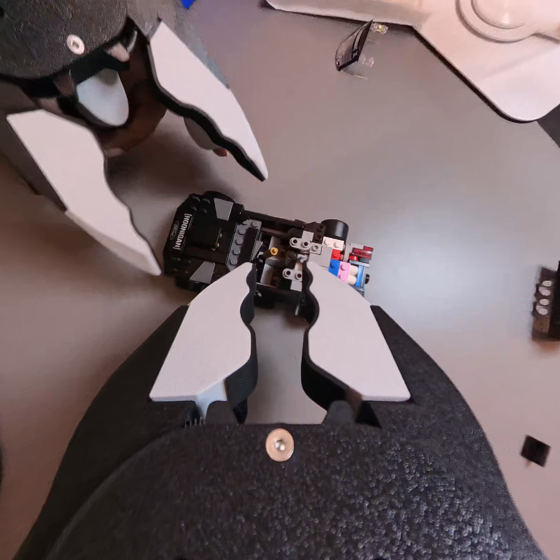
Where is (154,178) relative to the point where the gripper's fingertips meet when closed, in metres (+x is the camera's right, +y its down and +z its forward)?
(-0.112, -0.084, 0.067)

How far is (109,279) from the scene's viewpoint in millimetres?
195

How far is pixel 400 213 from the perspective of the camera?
0.21 metres

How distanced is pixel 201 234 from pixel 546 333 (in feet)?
0.93

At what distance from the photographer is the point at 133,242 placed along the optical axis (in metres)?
0.14

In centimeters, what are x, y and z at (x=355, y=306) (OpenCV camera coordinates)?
(3.0, 1.1, 9.4)

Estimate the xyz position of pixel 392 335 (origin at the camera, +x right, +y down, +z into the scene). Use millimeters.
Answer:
(39, 19, 81)

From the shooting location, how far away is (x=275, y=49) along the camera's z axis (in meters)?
0.24

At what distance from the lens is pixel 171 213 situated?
206mm

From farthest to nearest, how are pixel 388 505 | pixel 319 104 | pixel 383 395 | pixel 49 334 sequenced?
pixel 319 104
pixel 49 334
pixel 383 395
pixel 388 505

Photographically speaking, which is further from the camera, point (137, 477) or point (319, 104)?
point (319, 104)

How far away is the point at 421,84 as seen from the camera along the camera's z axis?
9.11 inches

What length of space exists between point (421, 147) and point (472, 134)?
0.05 meters

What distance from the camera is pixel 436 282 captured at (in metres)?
0.20

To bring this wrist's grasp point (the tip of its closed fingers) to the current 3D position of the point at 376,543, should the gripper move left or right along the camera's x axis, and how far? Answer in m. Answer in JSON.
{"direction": "right", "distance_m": 0.016}

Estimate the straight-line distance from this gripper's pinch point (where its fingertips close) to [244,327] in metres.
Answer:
0.07

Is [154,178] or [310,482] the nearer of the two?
[310,482]

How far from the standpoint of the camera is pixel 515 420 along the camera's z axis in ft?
0.59

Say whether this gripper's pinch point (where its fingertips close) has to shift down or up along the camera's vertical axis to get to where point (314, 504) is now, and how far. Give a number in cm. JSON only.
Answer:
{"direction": "down", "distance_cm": 4.8}

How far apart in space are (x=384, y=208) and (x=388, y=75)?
0.464ft

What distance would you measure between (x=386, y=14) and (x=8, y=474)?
50.6cm

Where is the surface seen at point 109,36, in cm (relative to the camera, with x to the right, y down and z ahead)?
(-7.8, -11.1, 10.8)

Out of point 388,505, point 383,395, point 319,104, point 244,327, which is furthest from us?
point 319,104

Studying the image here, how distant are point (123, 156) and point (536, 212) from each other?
0.38 metres

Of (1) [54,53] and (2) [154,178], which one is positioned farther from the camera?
(2) [154,178]

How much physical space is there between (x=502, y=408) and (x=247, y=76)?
365 millimetres

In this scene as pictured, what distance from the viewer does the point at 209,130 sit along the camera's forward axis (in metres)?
0.15
